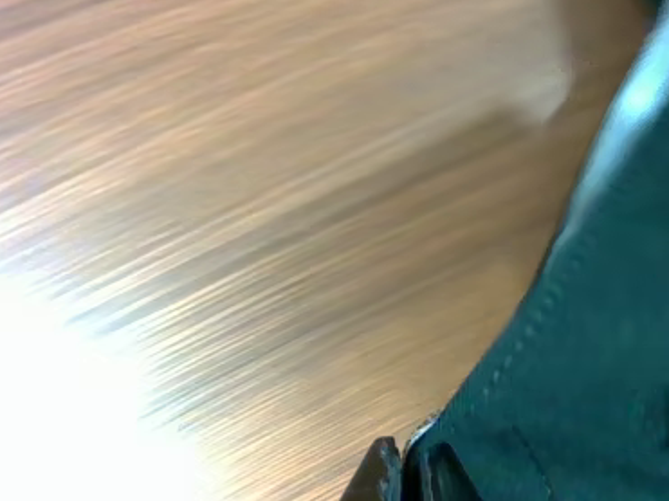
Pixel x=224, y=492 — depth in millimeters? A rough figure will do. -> 260
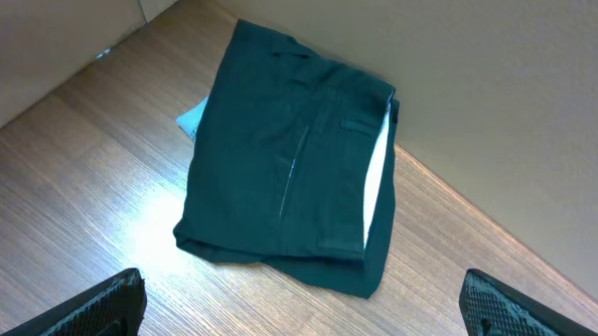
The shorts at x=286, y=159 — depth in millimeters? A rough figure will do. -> 405
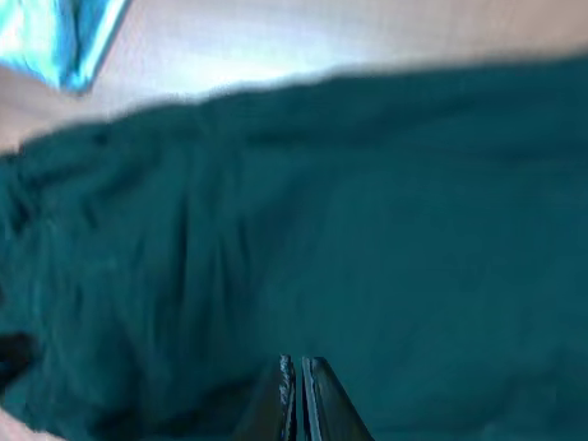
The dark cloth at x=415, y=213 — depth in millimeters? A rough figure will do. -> 242
